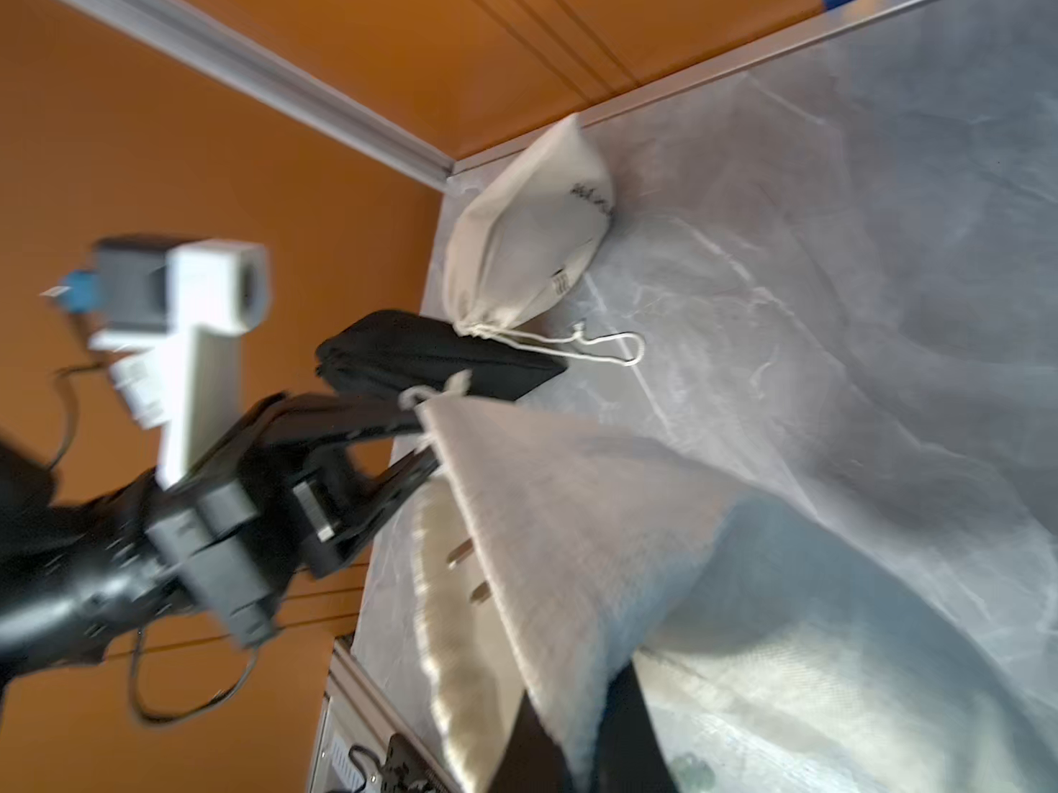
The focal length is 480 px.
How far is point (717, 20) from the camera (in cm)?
45.8
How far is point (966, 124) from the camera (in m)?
0.319
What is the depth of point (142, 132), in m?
0.571
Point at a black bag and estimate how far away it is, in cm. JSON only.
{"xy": [430, 363], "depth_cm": 45.8}
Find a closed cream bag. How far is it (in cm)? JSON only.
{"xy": [535, 244], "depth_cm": 43.7}
